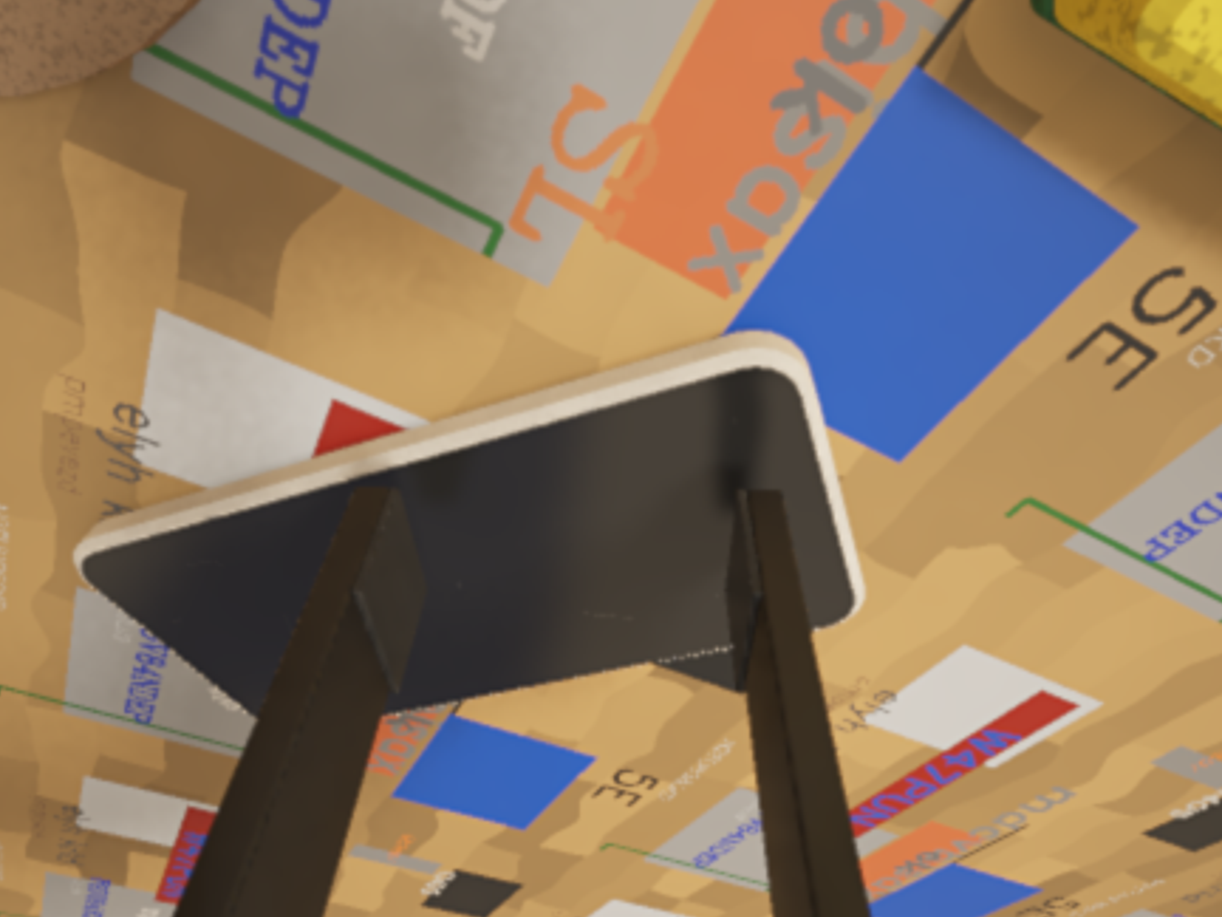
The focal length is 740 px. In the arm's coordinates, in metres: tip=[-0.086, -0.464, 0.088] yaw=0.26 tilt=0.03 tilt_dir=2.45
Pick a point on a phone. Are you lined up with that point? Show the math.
Phone: at (513, 530)
Where the gripper would land: (578, 498)
Gap right in the image ≈ -0.011 m
Gap up in the image ≈ -0.007 m
Image right, in the arm's axes = (cos(yaw), sin(yaw)) = (cos(0.26), sin(0.26)) = (0.966, 0.257)
Image up, in the arm's axes = (-sin(yaw), cos(yaw)) = (-0.257, 0.966)
Move = gap right * image right + gap up * image up = -0.011 * (0.966, 0.257) + (-0.007) * (-0.257, 0.966) = (-0.009, -0.010) m
Goal = tip + move = (-0.086, -0.464) + (-0.009, -0.010) = (-0.095, -0.474) m
Length of the move = sqrt((-0.009)^2 + (-0.010)^2) = 0.013 m
Lined up (within 0.02 m)? 0.013 < 0.02, so yes
